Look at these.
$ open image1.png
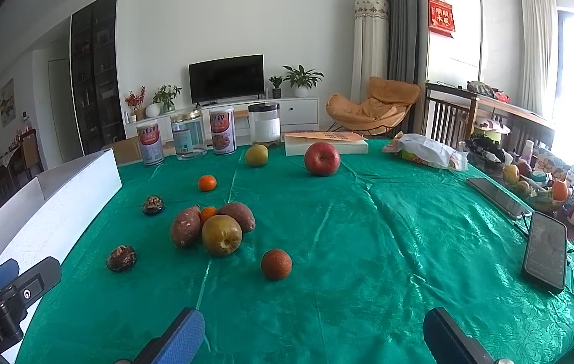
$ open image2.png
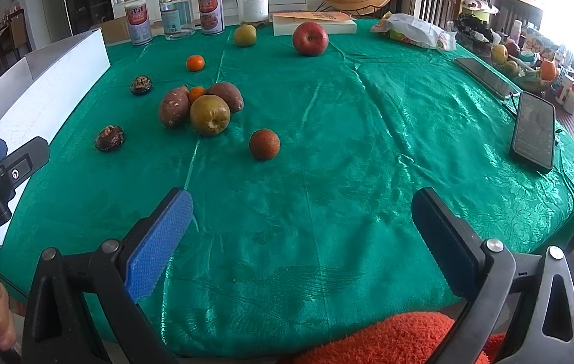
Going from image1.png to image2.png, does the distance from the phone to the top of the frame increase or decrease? decrease
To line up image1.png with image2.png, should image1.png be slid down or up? up
